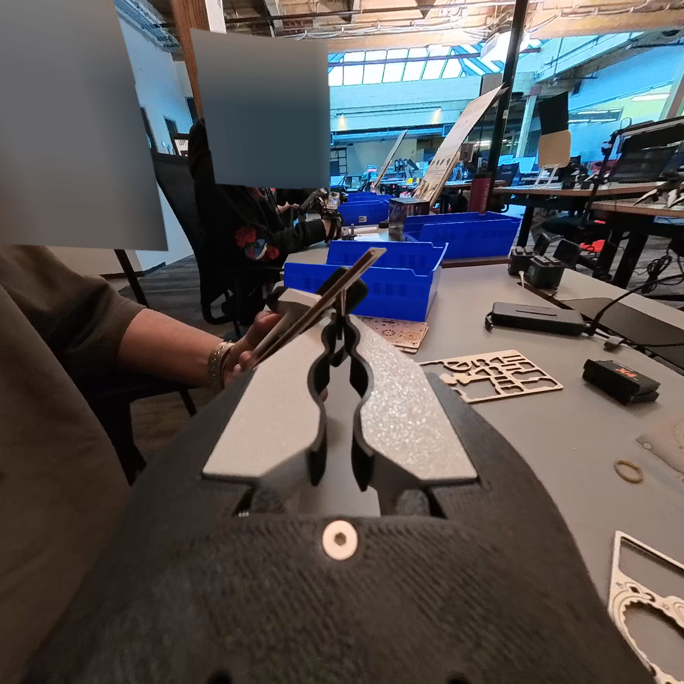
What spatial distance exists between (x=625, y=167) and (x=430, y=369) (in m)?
3.296

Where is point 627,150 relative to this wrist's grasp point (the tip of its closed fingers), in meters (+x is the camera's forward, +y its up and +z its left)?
(1.436, 1.048, -1.583)

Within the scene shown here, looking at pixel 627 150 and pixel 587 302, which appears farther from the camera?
pixel 627 150

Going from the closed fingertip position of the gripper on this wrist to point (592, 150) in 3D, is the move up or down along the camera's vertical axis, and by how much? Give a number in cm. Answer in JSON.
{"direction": "up", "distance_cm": 300.9}

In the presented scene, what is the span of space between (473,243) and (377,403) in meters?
0.894

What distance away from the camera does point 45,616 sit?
181 millimetres

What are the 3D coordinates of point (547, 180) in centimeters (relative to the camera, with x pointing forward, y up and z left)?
(240.3, 135.0, -172.0)

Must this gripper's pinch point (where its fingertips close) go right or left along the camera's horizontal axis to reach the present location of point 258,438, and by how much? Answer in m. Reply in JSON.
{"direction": "left", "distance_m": 0.021}

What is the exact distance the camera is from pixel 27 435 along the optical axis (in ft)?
0.715

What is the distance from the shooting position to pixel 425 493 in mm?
62

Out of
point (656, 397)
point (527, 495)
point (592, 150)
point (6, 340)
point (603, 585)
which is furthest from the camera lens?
point (592, 150)

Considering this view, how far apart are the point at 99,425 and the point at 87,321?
14.3 cm

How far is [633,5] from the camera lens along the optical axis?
4.364m

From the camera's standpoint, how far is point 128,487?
0.899 ft

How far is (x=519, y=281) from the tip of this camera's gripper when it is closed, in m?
0.684

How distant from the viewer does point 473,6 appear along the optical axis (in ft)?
15.167

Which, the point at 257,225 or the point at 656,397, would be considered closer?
the point at 656,397

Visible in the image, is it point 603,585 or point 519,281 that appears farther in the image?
point 519,281

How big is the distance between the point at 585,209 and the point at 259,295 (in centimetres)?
204.0

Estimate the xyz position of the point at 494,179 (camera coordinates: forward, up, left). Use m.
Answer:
(1.444, 0.820, -0.768)

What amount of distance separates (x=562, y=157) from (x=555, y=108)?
13.05 inches

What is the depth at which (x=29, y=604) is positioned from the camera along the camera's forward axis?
180 mm

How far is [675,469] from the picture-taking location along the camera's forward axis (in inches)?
9.25

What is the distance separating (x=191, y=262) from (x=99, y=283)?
450.8 centimetres

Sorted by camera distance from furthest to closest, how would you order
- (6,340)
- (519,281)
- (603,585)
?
(519,281) → (6,340) → (603,585)

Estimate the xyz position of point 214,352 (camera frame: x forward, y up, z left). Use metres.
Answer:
(0.363, -0.013, 0.162)

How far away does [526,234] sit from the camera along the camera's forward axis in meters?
2.976
